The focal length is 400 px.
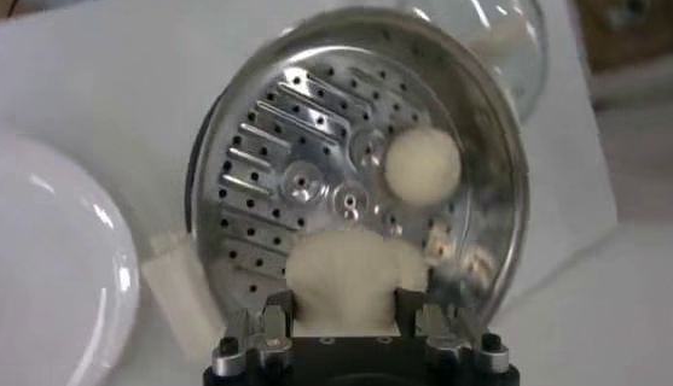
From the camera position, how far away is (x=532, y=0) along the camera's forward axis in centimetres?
65.1

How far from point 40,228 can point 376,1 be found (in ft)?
1.591

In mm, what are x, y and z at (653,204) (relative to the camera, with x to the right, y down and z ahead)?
(626, 23, 795)

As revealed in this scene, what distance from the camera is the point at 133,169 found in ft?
1.424

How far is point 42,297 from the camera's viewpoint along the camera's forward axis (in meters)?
0.397

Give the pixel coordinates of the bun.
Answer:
(347, 273)

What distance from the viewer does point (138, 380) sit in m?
0.436

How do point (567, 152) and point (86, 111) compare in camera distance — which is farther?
point (567, 152)

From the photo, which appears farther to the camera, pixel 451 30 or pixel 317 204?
pixel 451 30

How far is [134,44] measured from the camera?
434mm

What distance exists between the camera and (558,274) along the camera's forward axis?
67.9 cm

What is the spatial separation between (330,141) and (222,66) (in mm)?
191

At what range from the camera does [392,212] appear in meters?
0.398

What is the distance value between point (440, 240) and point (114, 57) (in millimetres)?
398

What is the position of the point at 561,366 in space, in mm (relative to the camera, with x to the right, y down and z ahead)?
(276, 213, 487)

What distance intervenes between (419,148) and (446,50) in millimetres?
86

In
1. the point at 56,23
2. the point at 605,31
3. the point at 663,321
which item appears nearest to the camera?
the point at 56,23

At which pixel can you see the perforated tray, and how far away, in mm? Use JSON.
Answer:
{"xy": [302, 124], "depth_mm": 359}

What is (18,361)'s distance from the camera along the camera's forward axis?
389mm
